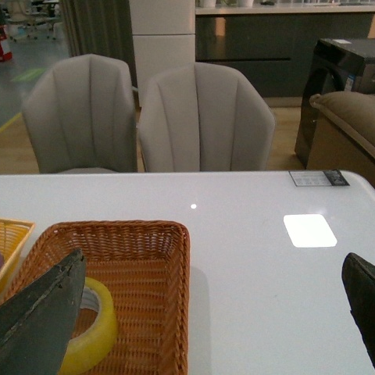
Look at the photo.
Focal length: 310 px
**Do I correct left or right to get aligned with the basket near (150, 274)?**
left

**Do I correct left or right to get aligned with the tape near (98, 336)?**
left

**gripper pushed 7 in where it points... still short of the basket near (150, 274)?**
yes

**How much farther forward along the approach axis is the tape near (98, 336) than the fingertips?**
149 mm

